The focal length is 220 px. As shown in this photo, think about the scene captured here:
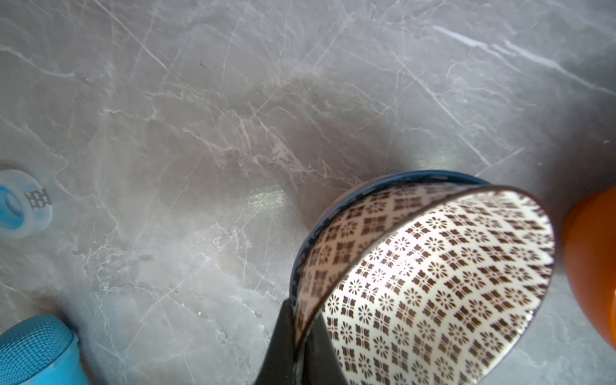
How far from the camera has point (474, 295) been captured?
11.9cm

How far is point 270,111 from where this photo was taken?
14.1 centimetres

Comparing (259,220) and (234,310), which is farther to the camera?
(234,310)

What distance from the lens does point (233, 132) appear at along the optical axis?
14.6cm

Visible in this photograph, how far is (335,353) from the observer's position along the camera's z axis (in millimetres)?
66

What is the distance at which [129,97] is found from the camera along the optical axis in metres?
0.145

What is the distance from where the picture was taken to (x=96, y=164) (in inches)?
6.29

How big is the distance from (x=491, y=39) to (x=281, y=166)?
141mm

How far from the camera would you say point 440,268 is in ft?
0.423

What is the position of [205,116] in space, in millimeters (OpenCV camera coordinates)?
(-64, -45, 145)

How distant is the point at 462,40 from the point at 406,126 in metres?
0.051

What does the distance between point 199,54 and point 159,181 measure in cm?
8.8

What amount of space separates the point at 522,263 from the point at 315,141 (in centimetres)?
12.2

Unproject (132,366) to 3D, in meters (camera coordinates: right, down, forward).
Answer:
(-0.168, 0.166, 0.214)

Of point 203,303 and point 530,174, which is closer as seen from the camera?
point 530,174

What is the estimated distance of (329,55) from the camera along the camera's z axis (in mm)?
130

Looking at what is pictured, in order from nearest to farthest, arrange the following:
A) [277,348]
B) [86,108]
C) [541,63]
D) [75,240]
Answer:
[277,348], [541,63], [86,108], [75,240]
